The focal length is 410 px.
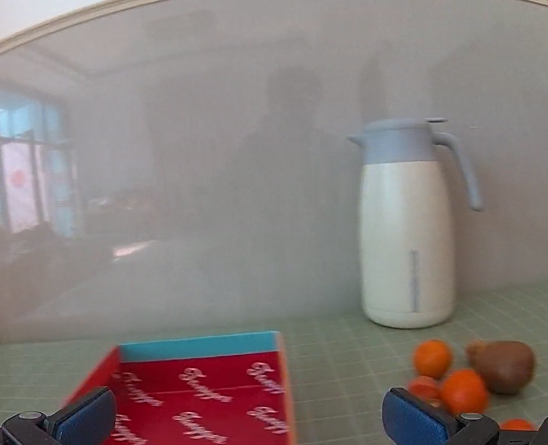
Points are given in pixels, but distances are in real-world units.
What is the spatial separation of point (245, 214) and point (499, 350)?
0.387 metres

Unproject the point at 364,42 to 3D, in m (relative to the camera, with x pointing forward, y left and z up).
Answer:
(0.574, -0.139, 0.279)

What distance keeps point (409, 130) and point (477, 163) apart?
19.5 cm

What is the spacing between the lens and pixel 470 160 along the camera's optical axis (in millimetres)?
586

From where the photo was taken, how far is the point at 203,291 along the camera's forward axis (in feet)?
1.938

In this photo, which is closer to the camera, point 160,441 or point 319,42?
point 160,441

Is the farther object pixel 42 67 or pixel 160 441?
pixel 42 67

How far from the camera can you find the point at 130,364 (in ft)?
1.208

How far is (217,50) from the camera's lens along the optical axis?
0.573 metres

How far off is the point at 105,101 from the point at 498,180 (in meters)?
0.625

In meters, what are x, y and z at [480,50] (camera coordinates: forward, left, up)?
(0.576, -0.341, 0.299)

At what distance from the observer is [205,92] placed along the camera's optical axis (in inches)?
22.70

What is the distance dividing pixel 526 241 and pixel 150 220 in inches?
23.90

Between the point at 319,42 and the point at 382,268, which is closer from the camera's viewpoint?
the point at 382,268

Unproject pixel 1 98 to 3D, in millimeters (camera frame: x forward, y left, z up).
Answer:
(571, 458, 237)

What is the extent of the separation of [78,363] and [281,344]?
0.954 feet

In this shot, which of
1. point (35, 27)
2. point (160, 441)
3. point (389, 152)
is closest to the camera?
point (160, 441)

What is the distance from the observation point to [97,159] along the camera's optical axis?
0.580 meters

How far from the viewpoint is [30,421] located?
77mm

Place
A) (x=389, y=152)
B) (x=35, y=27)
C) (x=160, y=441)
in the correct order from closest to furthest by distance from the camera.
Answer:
(x=160, y=441) → (x=389, y=152) → (x=35, y=27)

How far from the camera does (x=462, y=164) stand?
48.4 centimetres

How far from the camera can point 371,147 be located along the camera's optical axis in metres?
0.496

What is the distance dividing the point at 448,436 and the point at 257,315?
519 millimetres
